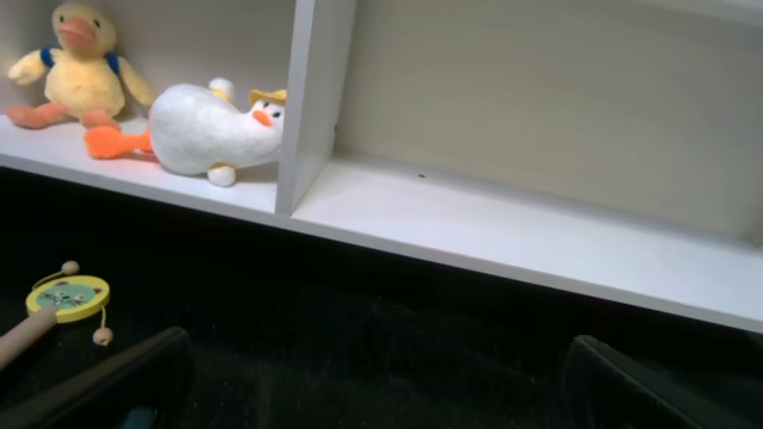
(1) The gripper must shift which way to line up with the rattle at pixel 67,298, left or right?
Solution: left
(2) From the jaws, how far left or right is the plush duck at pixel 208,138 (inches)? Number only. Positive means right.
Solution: -5.7
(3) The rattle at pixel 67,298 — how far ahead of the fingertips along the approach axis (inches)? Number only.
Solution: 5.7
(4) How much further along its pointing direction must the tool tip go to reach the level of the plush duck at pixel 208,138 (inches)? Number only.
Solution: 9.3
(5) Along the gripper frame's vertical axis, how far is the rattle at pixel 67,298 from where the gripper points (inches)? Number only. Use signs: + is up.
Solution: -4.4
